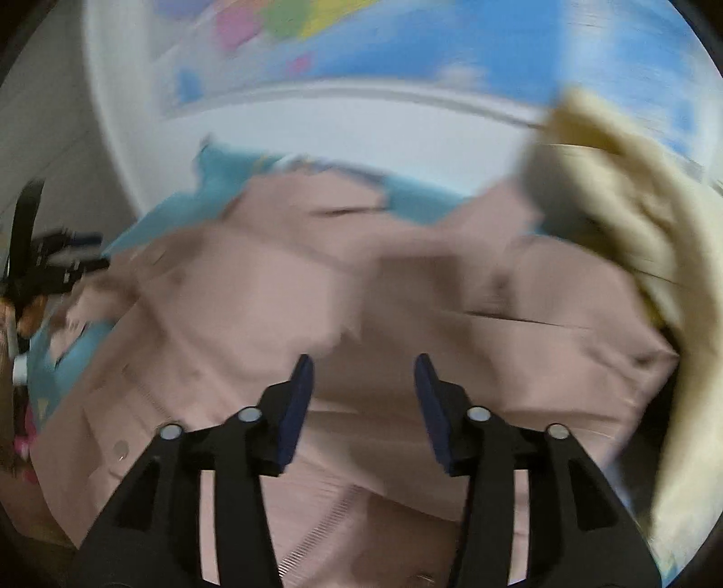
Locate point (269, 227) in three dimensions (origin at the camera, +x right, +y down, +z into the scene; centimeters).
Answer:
(-8.5, -6.4, 24.9)

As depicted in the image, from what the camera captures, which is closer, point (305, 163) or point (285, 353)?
point (285, 353)

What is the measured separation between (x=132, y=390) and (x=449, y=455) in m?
0.242

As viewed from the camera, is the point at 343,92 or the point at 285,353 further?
the point at 343,92

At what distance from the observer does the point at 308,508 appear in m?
0.131

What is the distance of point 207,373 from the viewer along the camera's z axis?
182mm

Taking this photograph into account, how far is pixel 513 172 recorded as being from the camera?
0.220m

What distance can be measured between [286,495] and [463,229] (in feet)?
0.784

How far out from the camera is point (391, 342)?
0.653 feet

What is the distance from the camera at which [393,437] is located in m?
0.161

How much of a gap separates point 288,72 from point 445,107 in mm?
207

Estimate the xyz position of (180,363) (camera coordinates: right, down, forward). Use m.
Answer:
(-0.143, 0.055, 0.187)

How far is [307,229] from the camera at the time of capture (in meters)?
0.251

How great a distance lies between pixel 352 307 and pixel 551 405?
0.158 m

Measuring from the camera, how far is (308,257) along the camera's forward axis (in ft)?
0.775

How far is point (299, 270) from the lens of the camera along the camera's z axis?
0.229 m

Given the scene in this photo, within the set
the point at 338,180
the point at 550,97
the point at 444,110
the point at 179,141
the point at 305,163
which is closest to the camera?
the point at 550,97

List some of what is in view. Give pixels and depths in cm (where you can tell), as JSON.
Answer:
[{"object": "yellow garment", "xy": [633, 217]}, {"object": "jacket", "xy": [253, 298], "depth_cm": 21.2}]
